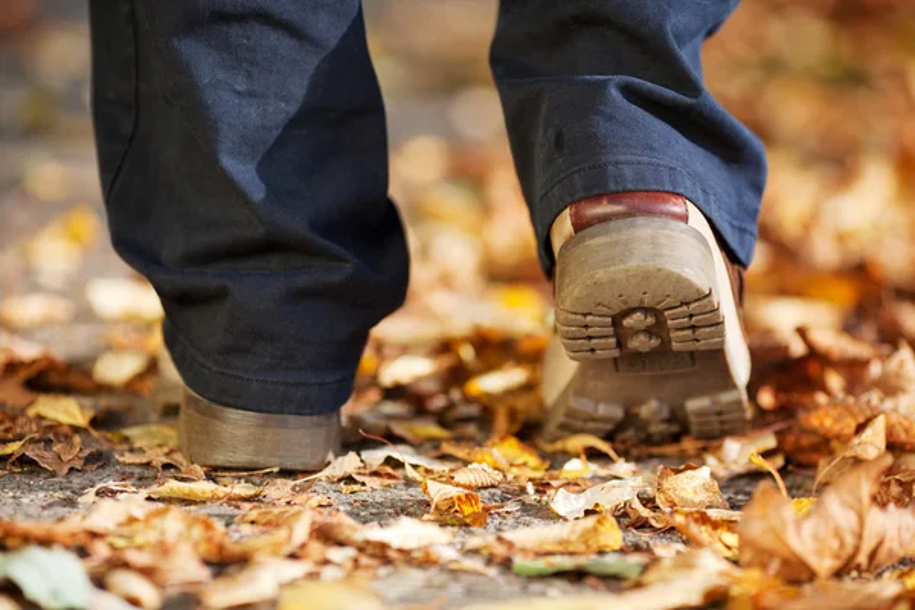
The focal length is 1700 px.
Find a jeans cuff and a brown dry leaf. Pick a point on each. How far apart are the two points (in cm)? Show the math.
Jeans cuff: pixel (645, 182), depth ≈ 85.4 cm
Brown dry leaf: pixel (566, 537), depth ≈ 79.3 cm
Gap in the image plane ≈ 17.6 cm
Depth gap = 85.4 − 79.3 = 6.1 cm
Distance = √(gap in the image plane² + depth gap²) = √(17.6² + 6.1²) = 18.6 cm
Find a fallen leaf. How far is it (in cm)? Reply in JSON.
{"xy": [580, 565], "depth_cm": 76.4}
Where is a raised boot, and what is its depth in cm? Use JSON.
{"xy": [644, 324], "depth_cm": 85.8}
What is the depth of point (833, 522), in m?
0.76
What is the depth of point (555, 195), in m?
0.87
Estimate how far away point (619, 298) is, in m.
0.84
